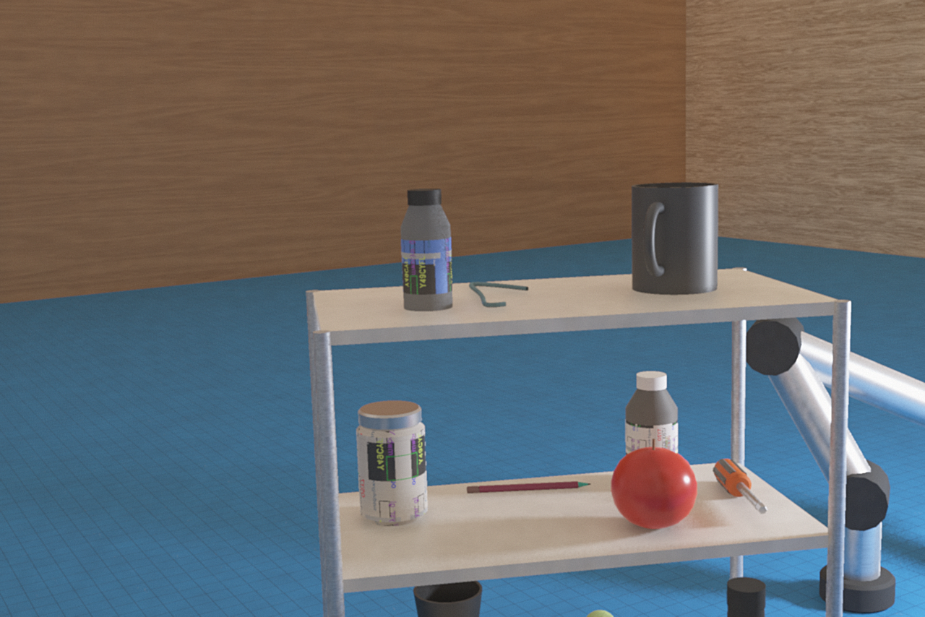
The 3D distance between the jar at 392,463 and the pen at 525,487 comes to 169 mm.
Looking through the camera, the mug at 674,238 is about 1033 mm away.
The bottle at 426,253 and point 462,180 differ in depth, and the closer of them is the bottle at 426,253.
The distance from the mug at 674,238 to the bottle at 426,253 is 230 mm.
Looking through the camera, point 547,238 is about 5196 mm away.
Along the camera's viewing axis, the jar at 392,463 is 1056 mm out.
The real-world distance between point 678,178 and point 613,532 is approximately 4687 mm.
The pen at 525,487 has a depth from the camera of 1158 mm.
